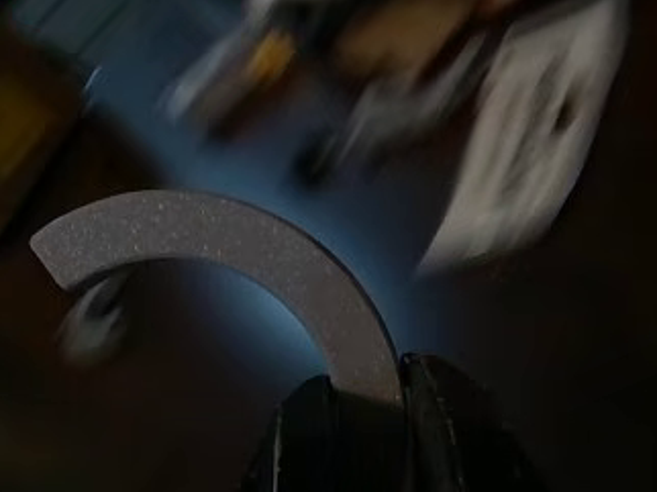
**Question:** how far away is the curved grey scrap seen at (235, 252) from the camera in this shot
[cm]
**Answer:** It's 10.8 cm away.

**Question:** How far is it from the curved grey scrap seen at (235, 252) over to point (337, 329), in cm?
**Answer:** About 1.7 cm, straight-line.

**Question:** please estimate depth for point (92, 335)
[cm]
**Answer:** I'd estimate 41.4 cm.

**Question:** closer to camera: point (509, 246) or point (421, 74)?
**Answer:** It's point (509, 246).

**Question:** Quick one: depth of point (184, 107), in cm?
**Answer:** Its depth is about 56.3 cm.

